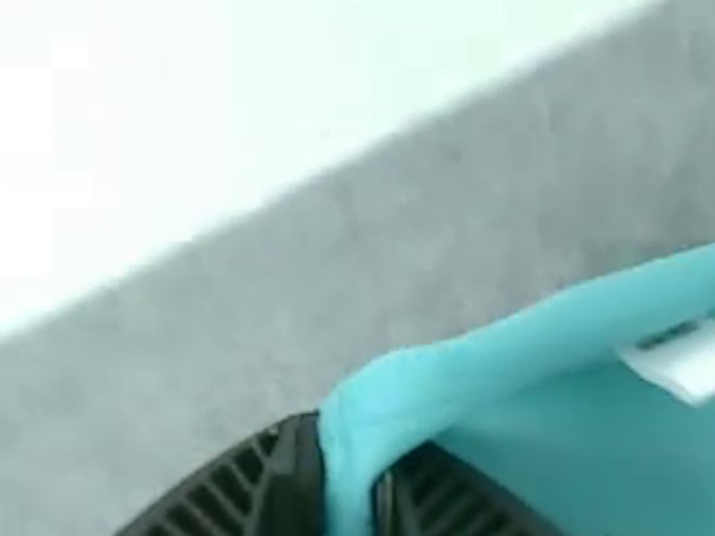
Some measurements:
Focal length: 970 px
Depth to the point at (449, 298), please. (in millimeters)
roughly 435 mm

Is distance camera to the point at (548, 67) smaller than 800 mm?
yes

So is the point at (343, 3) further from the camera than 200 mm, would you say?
yes

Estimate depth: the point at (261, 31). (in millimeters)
roughly 419 mm

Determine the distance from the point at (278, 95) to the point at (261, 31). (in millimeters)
roughly 36 mm

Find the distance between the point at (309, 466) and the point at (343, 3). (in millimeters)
roughly 334 mm

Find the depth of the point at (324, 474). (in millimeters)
roughly 123 mm

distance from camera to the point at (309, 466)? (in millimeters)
roughly 122 mm

